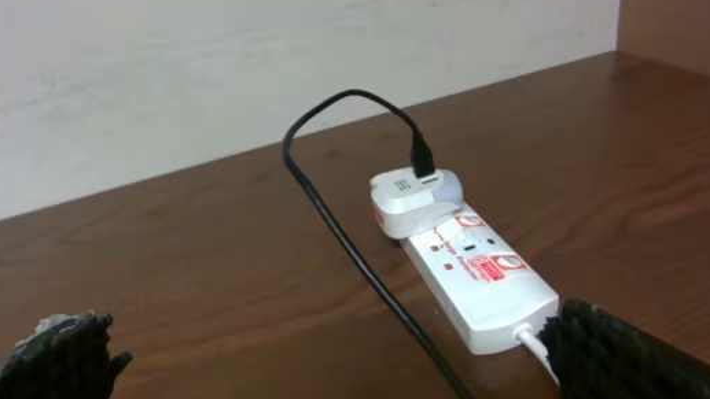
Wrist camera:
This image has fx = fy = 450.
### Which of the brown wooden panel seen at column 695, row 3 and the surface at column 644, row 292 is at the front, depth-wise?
The surface at column 644, row 292.

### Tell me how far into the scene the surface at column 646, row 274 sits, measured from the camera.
32.0cm.

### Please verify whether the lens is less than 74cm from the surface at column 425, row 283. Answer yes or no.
Yes.

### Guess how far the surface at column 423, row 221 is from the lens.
36.0cm.

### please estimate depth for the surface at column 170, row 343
33.0cm.

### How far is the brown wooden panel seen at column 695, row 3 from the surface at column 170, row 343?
68.5cm.

